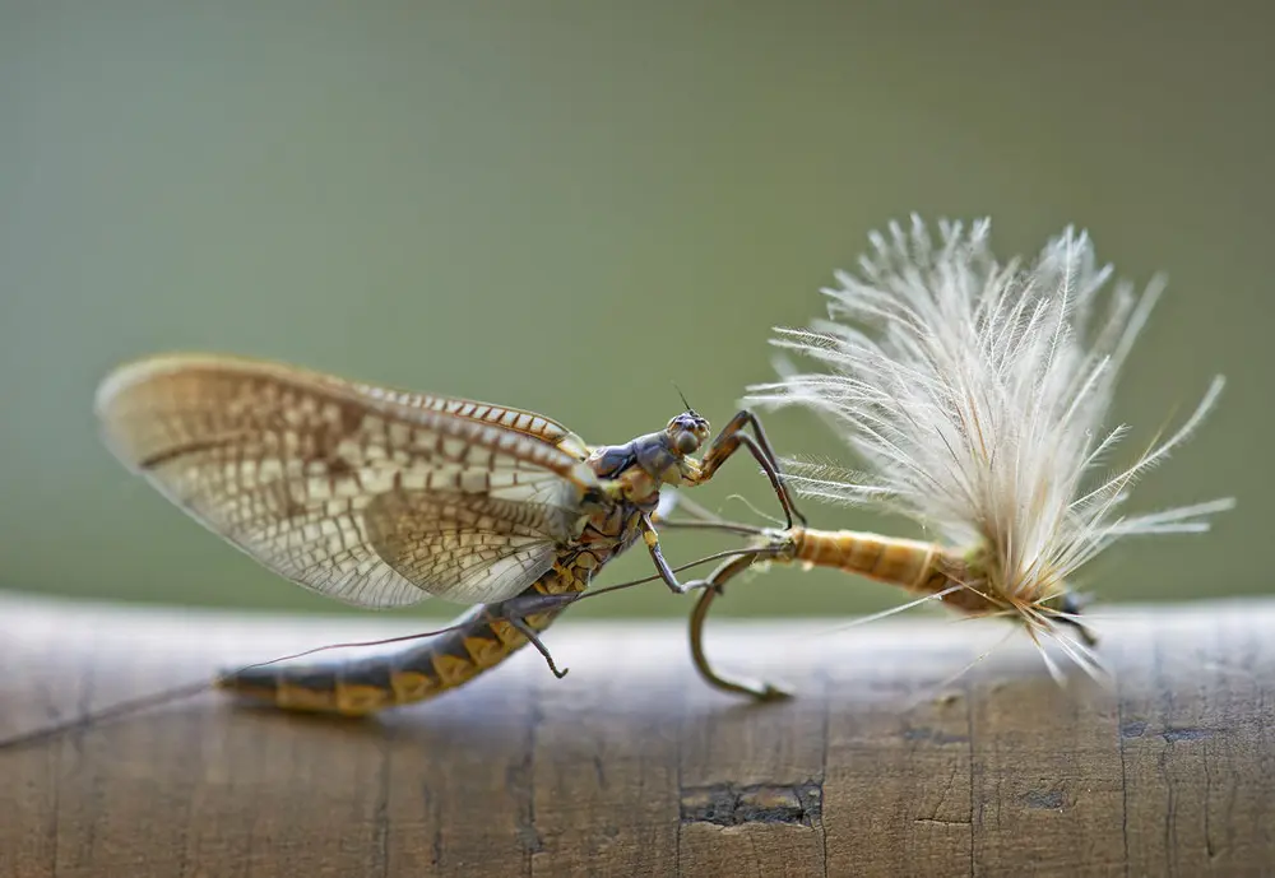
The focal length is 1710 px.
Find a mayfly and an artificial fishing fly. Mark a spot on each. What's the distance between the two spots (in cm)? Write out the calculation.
Mayfly: at (402, 502), depth ≈ 7.5 cm
Artificial fishing fly: at (970, 427), depth ≈ 8.0 cm
Offset in the image plane ≈ 2.6 cm
Depth offset = 8.0 − 7.5 = 0.5 cm
Straight-line distance = √(offset in the image plane² + depth offset²) = √(2.6² + 0.5²) = 2.6 cm
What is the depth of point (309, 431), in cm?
7.4
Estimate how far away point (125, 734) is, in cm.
8.1
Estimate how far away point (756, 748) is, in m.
0.079
